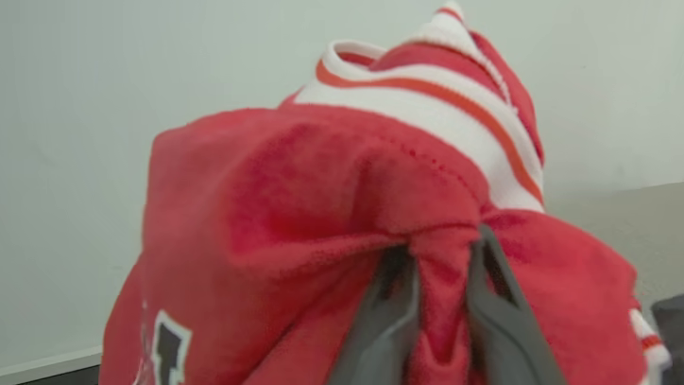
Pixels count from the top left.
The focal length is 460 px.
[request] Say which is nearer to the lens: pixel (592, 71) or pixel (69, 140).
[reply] Pixel (69, 140)
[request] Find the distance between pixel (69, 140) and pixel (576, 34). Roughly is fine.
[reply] About 36 in
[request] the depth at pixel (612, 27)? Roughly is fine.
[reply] About 37 in
